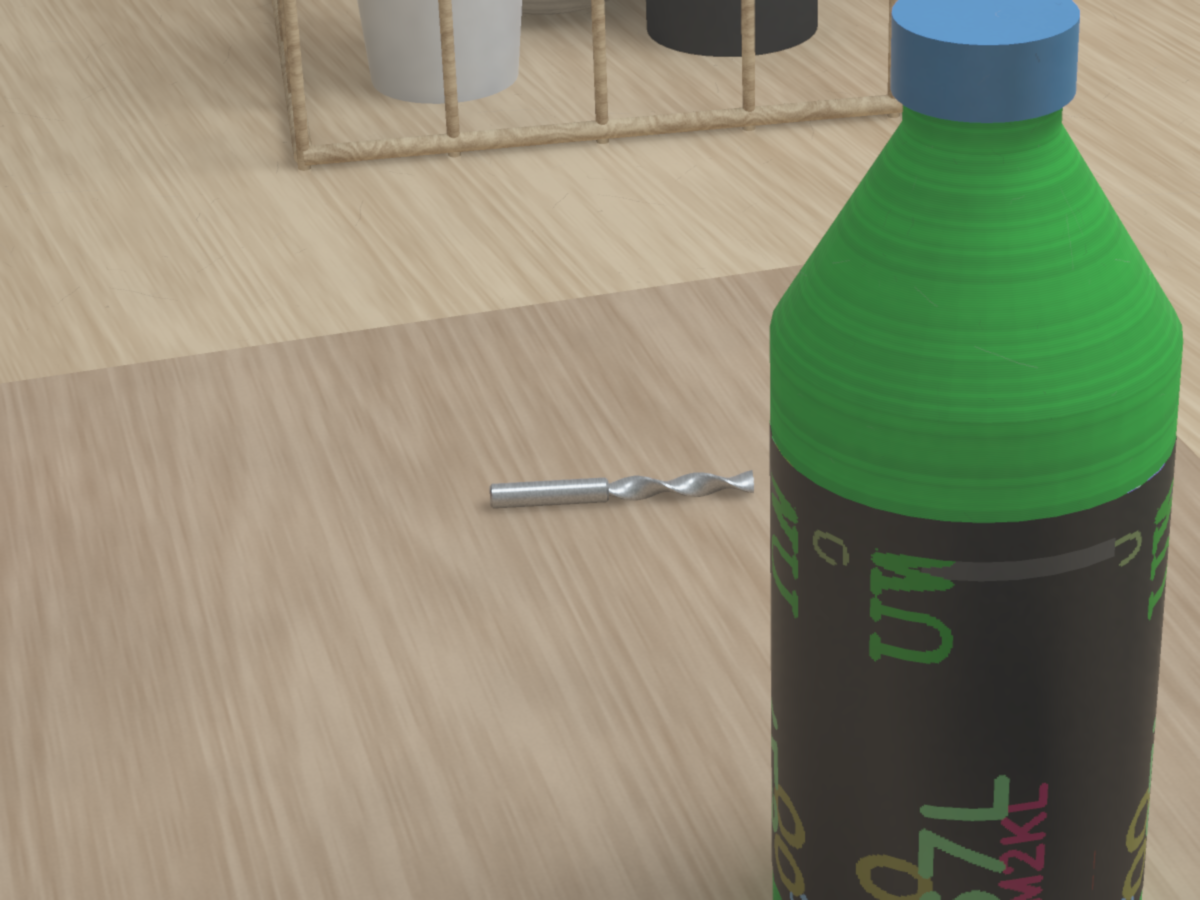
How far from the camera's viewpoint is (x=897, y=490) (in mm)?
454

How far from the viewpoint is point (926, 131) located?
44.8cm

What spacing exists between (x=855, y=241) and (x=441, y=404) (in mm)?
289

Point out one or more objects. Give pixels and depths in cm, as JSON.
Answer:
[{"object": "bottle", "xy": [970, 496], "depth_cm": 45.0}]

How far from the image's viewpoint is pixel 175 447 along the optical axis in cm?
71.7

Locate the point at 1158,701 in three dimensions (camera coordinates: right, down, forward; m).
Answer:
(0.120, 0.054, 0.600)

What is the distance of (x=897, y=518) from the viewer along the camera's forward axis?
456mm

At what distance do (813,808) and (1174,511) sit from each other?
20.6 cm

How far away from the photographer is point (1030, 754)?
1.559ft

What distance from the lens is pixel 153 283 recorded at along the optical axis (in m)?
0.81

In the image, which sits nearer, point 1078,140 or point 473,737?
point 473,737

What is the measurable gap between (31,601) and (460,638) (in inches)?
4.08

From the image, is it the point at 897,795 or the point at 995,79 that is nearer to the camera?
the point at 995,79

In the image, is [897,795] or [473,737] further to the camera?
[473,737]

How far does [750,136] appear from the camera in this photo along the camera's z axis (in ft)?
2.91

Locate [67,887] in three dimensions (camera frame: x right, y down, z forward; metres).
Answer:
(-0.106, 0.087, 0.556)

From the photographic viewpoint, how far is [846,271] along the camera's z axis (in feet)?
1.50

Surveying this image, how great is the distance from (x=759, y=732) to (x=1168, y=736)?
0.09 metres
